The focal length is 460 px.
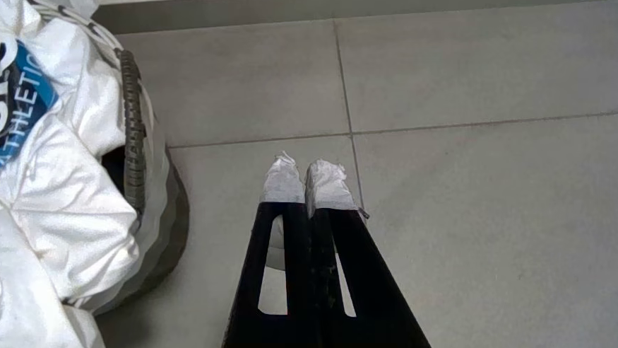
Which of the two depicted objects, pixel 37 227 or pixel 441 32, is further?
pixel 441 32

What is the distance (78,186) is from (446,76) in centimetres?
66.0

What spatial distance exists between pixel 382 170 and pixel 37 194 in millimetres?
531

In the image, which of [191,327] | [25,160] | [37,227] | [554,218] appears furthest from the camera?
[554,218]

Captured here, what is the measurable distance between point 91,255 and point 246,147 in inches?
17.86

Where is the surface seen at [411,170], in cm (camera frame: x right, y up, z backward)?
(16.4, 0.5, -76.3)

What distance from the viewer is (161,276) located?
63.8cm

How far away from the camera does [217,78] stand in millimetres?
800

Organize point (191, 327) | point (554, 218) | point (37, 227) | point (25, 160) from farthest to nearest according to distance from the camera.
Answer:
point (554, 218)
point (191, 327)
point (25, 160)
point (37, 227)

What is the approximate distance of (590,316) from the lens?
0.71 meters

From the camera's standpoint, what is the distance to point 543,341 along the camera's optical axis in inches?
27.21

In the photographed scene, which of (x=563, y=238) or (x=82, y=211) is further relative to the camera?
(x=563, y=238)

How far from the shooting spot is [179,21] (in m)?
0.81

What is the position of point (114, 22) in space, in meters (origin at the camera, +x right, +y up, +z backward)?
(-0.343, 0.267, -0.787)

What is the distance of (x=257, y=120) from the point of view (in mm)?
778

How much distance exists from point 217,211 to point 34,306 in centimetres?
41.9

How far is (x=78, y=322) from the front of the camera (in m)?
0.32

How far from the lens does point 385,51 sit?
0.84 meters

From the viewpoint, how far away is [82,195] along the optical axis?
34.6 cm

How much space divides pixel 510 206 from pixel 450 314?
19.8 cm

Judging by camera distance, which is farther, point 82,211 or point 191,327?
point 191,327

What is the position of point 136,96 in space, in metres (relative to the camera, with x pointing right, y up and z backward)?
(-0.149, 0.067, -0.385)

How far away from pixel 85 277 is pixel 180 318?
36.7 cm
